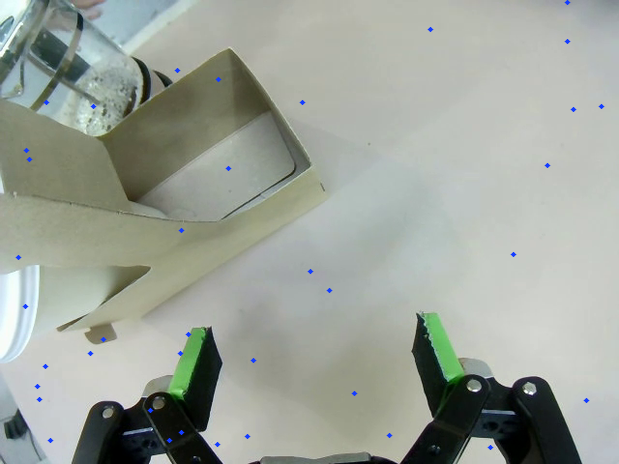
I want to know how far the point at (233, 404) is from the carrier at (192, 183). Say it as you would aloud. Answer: seven inches
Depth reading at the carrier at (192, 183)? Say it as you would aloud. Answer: ten inches
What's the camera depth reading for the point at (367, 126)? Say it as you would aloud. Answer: ten inches
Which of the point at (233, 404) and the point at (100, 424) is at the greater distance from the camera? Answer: the point at (233, 404)
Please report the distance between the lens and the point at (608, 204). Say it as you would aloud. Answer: eight inches
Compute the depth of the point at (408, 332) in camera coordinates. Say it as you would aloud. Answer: nine inches
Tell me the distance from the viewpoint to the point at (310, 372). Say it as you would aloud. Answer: nine inches
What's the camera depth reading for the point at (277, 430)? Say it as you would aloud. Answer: nine inches
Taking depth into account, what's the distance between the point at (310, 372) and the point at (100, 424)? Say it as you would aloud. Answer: seven inches
